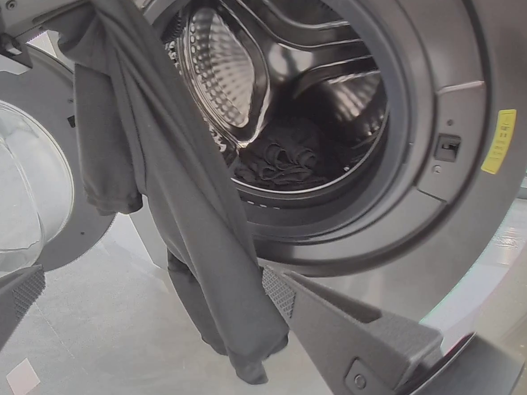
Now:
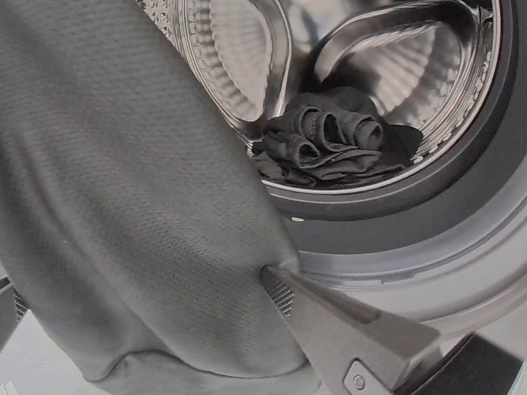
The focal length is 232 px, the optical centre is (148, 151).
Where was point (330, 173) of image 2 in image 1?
[281, 181]
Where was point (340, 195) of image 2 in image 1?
[288, 194]
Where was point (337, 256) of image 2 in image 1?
[276, 226]
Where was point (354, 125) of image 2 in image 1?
[297, 154]
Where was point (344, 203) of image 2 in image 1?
[286, 199]
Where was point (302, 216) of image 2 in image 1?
[265, 205]
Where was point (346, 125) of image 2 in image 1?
[292, 154]
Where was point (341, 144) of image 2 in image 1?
[289, 164]
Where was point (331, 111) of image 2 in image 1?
[284, 145]
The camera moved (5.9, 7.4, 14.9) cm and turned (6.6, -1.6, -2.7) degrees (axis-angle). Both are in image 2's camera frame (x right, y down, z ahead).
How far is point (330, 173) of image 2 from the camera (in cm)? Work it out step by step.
Match in image 1: (281, 181)
Lens distortion: too large to triangulate
Estimated depth ~ 16.5 cm
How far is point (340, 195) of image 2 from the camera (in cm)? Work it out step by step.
Match in image 1: (288, 194)
Lens distortion: too large to triangulate
Estimated depth ~ 14.9 cm
